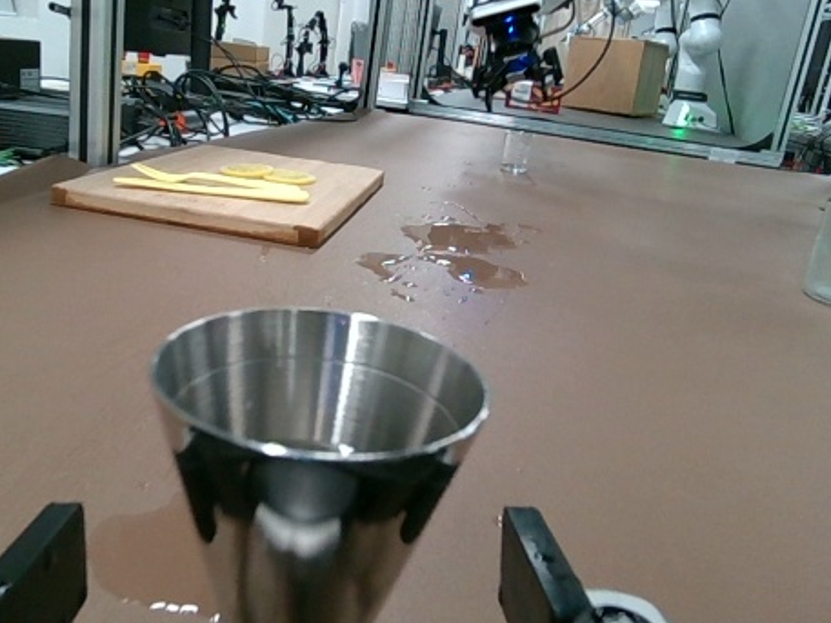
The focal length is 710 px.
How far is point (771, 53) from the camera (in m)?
2.432
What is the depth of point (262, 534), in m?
0.103
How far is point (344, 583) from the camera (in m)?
0.108
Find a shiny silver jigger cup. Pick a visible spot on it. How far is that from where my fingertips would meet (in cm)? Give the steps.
Where the fingertips would meet: pixel (297, 518), depth ≈ 16.4 cm
Shiny silver jigger cup: pixel (320, 427), depth ≈ 13.2 cm
Forward = object depth − fingertip depth = 13.2 − 16.4 = -3.2 cm
Right of the fingertips ≈ 0.7 cm
Down from the fingertips ≈ -2.9 cm
Distance = √(forward² + right² + down²) = √((-3.2)² + 0.7² + (-2.9)²) = 4.4 cm
